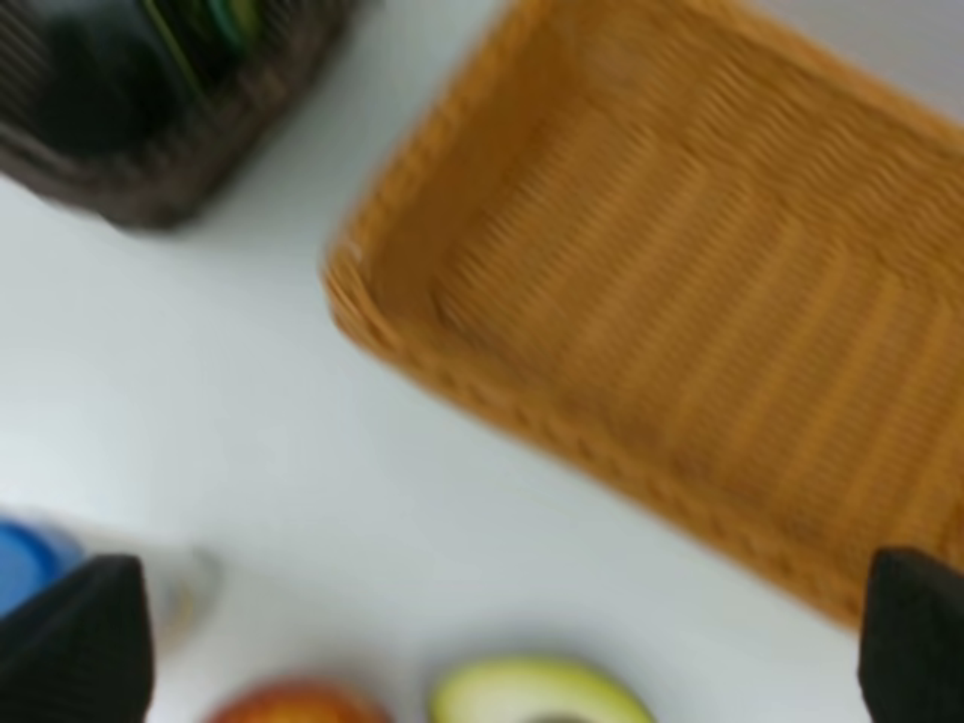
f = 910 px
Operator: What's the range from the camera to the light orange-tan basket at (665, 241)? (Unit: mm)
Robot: Somewhere near 395 millimetres.
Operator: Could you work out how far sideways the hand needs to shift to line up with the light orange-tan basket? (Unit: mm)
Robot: It comes to 76 millimetres right.
